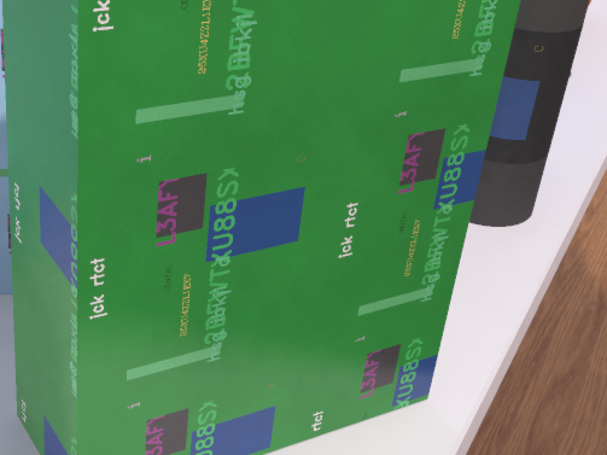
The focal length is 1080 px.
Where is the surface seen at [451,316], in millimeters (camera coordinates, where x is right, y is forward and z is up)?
(73, 532, -44)

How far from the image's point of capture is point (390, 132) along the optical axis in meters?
0.379

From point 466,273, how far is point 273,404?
0.602 feet

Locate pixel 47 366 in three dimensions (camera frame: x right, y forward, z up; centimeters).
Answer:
(-9.1, 38.3, -4.9)

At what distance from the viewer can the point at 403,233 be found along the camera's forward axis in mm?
410

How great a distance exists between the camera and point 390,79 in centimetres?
36.7

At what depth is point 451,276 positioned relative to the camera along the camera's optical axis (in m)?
0.439

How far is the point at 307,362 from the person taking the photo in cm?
41.7

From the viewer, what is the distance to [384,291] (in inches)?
16.56

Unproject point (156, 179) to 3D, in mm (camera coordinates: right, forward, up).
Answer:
(-45, 334, 15)

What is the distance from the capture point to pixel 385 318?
42.9cm

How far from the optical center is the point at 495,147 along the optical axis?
0.589m

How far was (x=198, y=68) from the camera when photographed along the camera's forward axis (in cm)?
32.3

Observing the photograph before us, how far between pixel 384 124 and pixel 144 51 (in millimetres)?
100
